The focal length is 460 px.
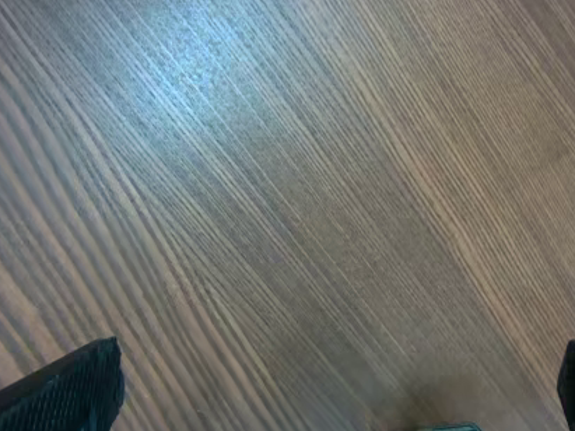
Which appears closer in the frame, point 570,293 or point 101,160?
point 101,160

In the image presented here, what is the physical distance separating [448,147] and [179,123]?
0.498ft

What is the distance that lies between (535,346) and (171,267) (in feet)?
0.716

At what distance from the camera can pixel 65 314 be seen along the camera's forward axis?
242 millimetres

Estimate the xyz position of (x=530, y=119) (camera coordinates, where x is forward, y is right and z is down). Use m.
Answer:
(0.264, 0.151, -0.060)

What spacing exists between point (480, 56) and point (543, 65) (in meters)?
0.044

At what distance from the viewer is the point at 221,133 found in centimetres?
24.8

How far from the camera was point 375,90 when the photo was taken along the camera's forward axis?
255mm

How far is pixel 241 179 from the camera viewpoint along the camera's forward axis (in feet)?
0.815

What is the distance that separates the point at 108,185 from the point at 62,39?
7.7 centimetres

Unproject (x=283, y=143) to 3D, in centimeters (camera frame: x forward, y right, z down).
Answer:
(25.1, -0.2, -4.0)

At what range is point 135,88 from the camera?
0.244m

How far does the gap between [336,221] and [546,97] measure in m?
0.156

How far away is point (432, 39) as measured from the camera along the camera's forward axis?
25.8 cm

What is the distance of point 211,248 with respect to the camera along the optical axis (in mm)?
247

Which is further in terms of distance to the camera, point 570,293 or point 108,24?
point 570,293

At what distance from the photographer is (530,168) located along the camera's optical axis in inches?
10.38

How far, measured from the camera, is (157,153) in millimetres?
245

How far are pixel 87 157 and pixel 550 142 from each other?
0.873 ft

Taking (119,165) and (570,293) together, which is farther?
(570,293)

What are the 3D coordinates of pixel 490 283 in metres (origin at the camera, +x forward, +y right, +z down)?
(0.261, 0.122, 0.041)
